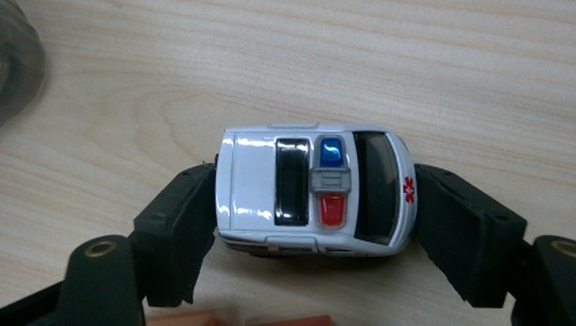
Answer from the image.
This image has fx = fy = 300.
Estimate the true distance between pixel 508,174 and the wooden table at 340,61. 7.5 cm
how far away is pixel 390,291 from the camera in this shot 10.2 cm
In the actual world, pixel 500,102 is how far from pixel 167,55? 13.3 cm
